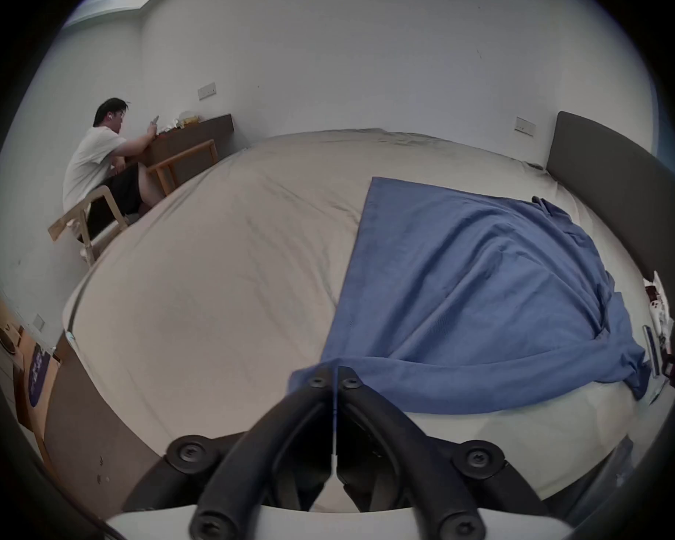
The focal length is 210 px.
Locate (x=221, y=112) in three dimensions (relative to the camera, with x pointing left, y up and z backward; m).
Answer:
(0.839, 1.153, -1.084)

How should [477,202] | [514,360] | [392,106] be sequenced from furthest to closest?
[392,106] → [477,202] → [514,360]

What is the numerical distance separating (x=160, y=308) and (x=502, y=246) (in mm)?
520

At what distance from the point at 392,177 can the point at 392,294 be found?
15.12 inches

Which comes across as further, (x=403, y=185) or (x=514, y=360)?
(x=403, y=185)

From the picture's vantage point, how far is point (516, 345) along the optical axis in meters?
0.155

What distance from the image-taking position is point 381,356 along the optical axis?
6.92 inches

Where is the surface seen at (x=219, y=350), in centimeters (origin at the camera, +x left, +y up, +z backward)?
(12.4, -8.4, -18.8)

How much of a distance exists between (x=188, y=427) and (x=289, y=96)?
1.532m

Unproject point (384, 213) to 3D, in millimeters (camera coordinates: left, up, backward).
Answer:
(-81, 99, -350)

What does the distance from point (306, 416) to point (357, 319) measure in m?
0.147

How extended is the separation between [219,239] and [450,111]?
1.384 metres

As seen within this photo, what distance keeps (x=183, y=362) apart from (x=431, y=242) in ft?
1.151

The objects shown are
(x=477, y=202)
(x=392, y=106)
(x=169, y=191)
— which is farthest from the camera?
(x=392, y=106)

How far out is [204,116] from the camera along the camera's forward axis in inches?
43.39

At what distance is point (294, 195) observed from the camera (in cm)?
42.2

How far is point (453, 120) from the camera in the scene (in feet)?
3.059

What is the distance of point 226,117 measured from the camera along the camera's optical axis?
3.539ft

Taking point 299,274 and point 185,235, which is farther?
point 185,235

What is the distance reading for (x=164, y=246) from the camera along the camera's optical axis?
335 mm

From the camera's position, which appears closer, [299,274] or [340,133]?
[299,274]

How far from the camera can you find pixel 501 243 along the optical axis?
10.43 inches

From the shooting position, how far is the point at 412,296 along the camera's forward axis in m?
0.217
